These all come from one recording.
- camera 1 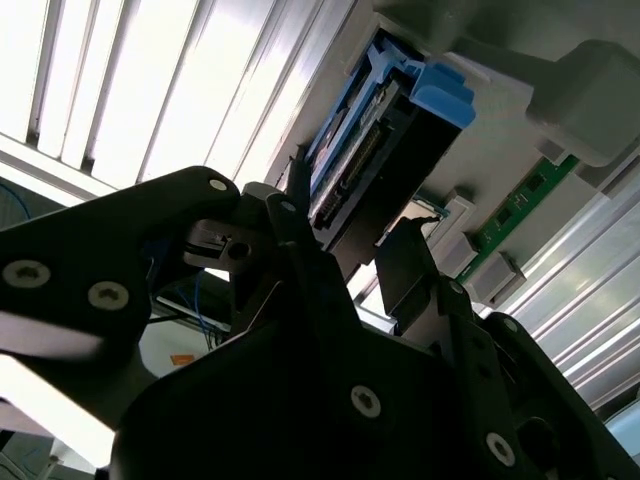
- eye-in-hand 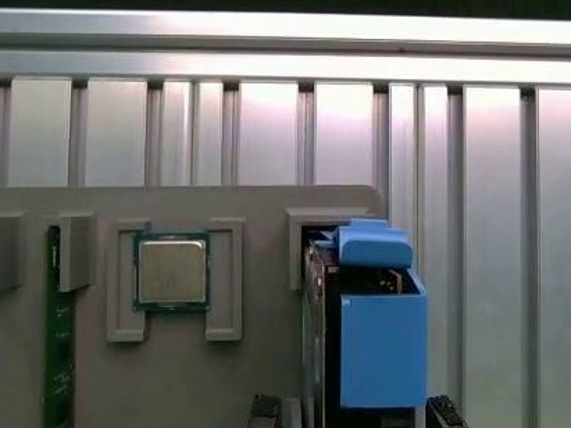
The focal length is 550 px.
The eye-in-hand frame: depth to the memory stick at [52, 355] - 26.1 cm
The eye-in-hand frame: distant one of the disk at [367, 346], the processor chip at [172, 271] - the processor chip
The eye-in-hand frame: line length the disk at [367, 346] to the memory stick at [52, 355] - 18.6 cm
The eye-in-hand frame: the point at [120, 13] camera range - 28.8 cm
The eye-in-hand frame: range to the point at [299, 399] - 27.6 cm
